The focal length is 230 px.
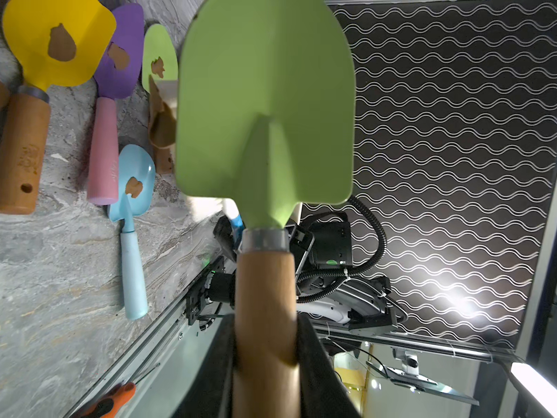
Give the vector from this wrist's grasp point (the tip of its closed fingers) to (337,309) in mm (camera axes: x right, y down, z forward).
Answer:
(114, 133, 364)

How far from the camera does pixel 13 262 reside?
0.580ft

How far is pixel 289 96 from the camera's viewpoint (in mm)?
98

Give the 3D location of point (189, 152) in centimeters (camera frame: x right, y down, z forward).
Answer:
(-3.5, -2.1, 8.9)

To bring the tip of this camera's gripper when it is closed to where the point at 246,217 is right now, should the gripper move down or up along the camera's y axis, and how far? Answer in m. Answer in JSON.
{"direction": "up", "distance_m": 0.043}

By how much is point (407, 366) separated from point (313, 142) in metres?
0.951

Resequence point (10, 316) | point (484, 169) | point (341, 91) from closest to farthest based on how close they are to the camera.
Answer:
point (341, 91), point (10, 316), point (484, 169)

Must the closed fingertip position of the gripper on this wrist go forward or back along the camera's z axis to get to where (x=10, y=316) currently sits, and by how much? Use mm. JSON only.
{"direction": "forward", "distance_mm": 82}

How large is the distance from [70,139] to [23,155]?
6.5 cm

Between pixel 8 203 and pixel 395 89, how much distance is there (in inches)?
33.34

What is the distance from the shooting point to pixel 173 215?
0.400m

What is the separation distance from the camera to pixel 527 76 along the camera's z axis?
660 millimetres

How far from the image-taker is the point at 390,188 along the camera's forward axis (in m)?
0.750

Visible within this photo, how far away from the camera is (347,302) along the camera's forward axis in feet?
1.471

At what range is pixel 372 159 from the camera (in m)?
0.747

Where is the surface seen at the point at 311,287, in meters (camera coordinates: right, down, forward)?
(0.051, 0.115, 0.375)

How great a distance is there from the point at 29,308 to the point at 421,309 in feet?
3.067

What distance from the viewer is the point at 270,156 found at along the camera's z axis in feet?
0.307

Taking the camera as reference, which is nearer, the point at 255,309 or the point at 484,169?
the point at 255,309

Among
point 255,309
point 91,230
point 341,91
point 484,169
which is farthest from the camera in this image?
point 484,169

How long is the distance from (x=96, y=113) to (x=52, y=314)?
0.184 metres

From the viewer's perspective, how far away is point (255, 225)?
92 millimetres

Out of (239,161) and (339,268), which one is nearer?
(239,161)

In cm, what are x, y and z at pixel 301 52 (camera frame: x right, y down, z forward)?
(1.0, -6.3, 9.8)

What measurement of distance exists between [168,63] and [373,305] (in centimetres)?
53.0

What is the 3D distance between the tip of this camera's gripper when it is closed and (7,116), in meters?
0.226

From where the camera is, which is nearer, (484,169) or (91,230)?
(91,230)
